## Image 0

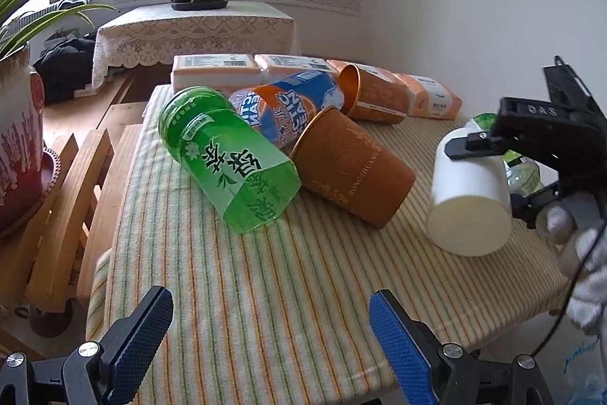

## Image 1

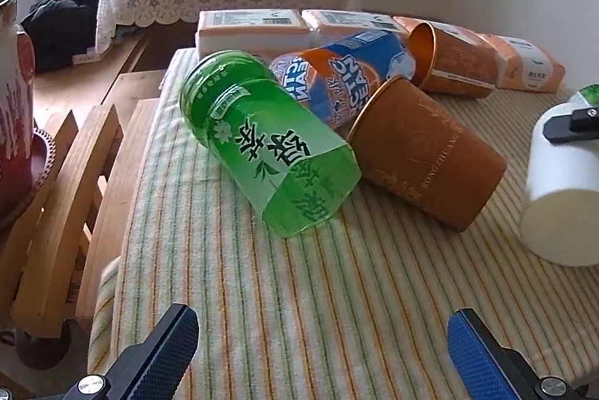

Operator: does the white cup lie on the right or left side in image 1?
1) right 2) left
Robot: 1) right
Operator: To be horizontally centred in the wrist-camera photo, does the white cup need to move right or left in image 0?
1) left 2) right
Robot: 1) left
